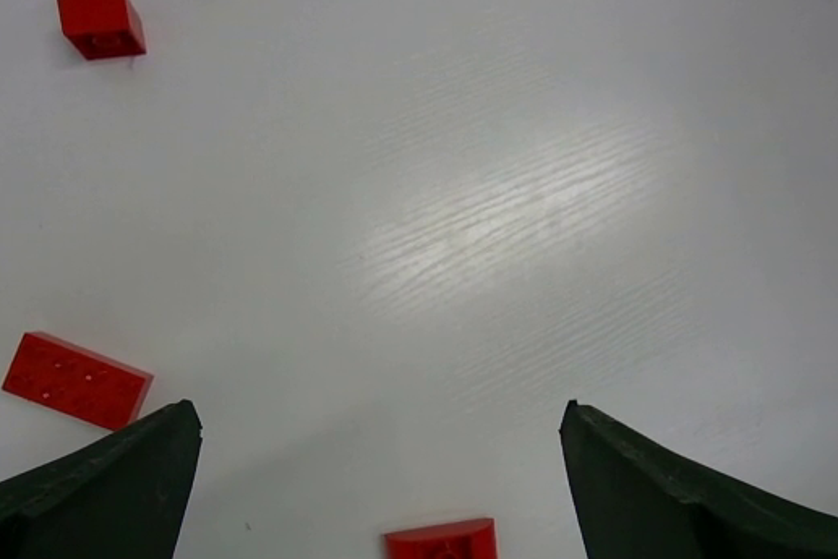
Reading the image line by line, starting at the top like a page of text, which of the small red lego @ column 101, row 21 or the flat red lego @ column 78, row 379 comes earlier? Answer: The small red lego
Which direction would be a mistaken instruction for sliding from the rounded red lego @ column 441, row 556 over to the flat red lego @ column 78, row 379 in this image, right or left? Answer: Right
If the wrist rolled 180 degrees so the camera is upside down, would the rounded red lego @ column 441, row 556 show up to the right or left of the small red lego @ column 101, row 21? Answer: Left
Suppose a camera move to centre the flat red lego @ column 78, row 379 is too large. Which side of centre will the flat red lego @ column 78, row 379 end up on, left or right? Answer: Right
